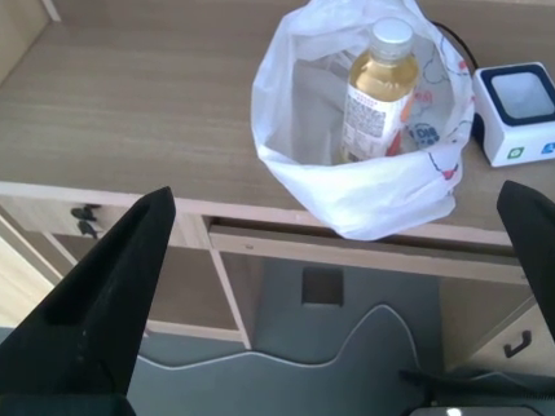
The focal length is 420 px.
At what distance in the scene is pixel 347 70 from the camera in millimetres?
608

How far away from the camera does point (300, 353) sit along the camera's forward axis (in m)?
1.079

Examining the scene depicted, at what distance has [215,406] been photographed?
3.343 ft

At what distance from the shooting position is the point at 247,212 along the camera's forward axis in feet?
1.635

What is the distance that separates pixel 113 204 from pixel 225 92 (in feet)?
0.708

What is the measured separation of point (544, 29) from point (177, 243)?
667 mm

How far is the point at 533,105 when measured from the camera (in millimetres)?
495

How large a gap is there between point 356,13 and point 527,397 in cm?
97.5

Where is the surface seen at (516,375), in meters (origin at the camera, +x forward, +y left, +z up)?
(1.022, -0.591, -0.414)

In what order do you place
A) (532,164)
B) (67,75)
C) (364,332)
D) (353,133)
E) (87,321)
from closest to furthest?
(87,321) < (353,133) < (532,164) < (67,75) < (364,332)

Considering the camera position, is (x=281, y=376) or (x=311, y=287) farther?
(x=311, y=287)

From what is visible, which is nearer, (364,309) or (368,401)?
(368,401)

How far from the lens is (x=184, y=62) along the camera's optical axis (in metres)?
0.642

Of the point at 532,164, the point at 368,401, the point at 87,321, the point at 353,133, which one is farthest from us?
the point at 368,401

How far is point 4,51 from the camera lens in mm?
625

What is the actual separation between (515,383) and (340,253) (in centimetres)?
75.3

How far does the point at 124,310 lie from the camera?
0.095m

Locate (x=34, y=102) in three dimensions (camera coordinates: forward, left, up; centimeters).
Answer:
(59.7, 32.9, 14.2)

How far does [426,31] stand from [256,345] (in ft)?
2.750

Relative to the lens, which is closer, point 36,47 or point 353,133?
point 353,133

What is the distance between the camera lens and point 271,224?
0.587 m

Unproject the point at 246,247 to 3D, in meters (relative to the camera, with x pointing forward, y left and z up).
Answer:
(0.605, 0.042, -0.057)

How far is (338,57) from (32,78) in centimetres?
43.6
